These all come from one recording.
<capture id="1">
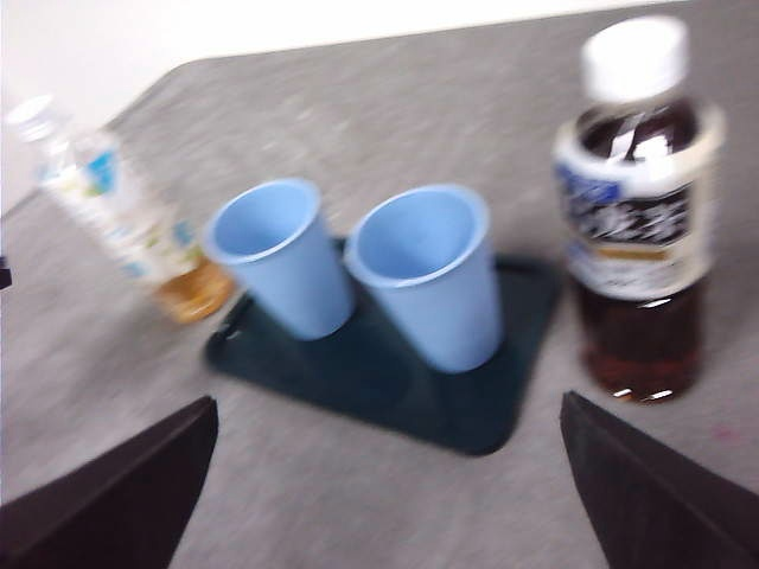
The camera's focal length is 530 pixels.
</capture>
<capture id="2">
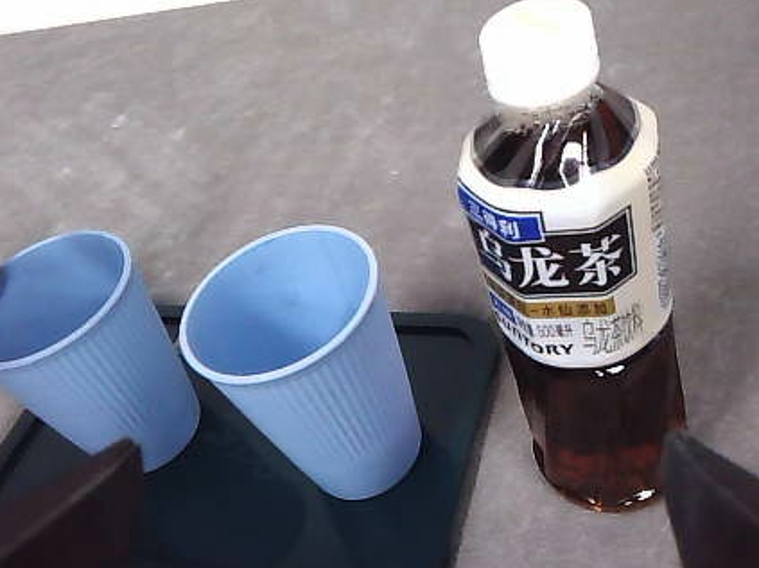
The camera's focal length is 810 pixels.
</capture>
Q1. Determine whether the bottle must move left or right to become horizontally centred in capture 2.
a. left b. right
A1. a. left

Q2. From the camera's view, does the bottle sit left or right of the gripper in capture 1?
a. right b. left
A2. a. right

